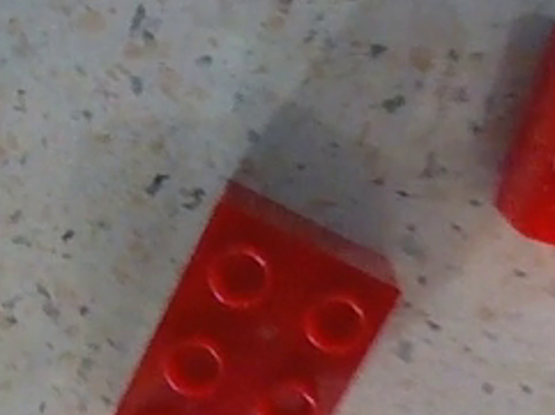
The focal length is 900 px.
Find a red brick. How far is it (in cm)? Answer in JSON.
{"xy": [252, 353], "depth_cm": 13.8}
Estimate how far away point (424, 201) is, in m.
0.153
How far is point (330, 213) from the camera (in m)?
0.153
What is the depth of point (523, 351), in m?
0.162
